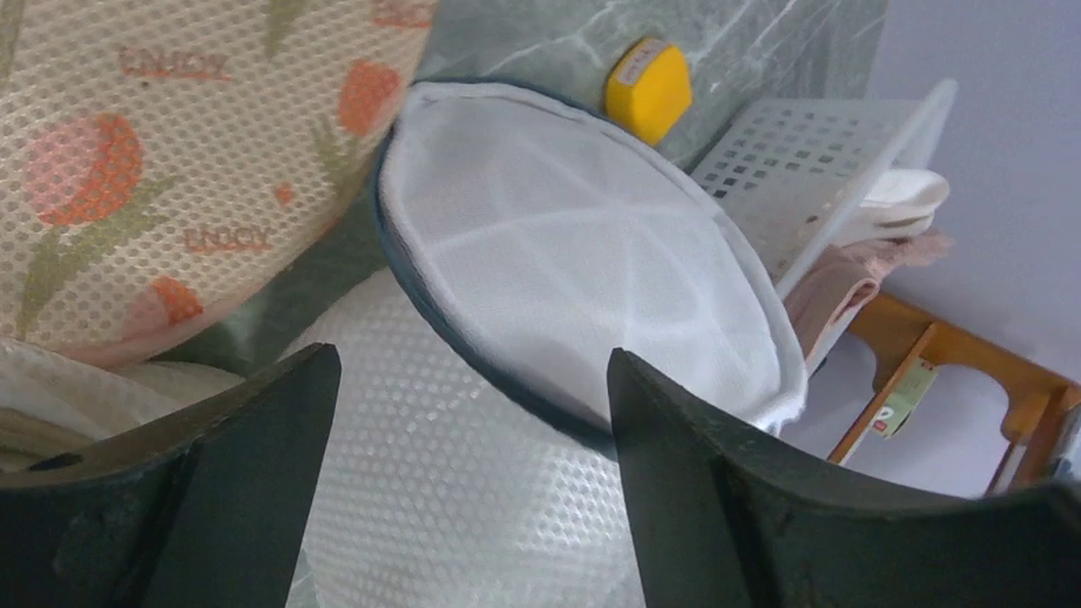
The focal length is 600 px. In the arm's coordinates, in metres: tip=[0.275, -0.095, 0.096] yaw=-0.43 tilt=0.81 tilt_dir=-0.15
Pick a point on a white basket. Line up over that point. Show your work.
White basket: at (795, 164)
Where the gripper would land: (471, 355)
Offset right in the image ≈ 0.268 m
Offset up in the image ≈ -0.052 m (measured in the arm's xy plane; from this camera angle, the point appears above the landing spot)
Image right, in the arm's axes = (cos(yaw), sin(yaw)) = (cos(-0.43), sin(-0.43)) = (0.909, -0.417)
Image up, in the arm's axes = (-sin(yaw), cos(yaw)) = (0.417, 0.909)
Move = offset right * image right + offset up * image up = 0.268 * (0.909, -0.417) + (-0.052) * (0.417, 0.909) = (0.222, -0.159) m
Goal = tip + move = (0.275, -0.095) + (0.222, -0.159) = (0.497, -0.254) m
Distance to move = sqrt(0.222^2 + (-0.159)^2) = 0.273 m
Lined up to begin with (within 0.02 m)? 0.273 >= 0.02, so no
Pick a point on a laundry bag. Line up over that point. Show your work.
Laundry bag: at (160, 90)
Where the gripper would land: (471, 355)
Offset right in the image ≈ -0.032 m
Offset up in the image ≈ 0.057 m
Image right, in the arm's axes = (cos(yaw), sin(yaw)) = (cos(-0.43), sin(-0.43)) = (0.909, -0.417)
Image up, in the arm's axes = (-sin(yaw), cos(yaw)) = (0.417, 0.909)
Move = offset right * image right + offset up * image up = -0.032 * (0.909, -0.417) + 0.057 * (0.417, 0.909) = (-0.005, 0.065) m
Goal = tip + move = (0.275, -0.095) + (-0.005, 0.065) = (0.270, -0.030) m
Distance to move = sqrt((-0.005)^2 + 0.065^2) = 0.065 m
Lined up to begin with (within 0.02 m)? 0.065 >= 0.02, so no
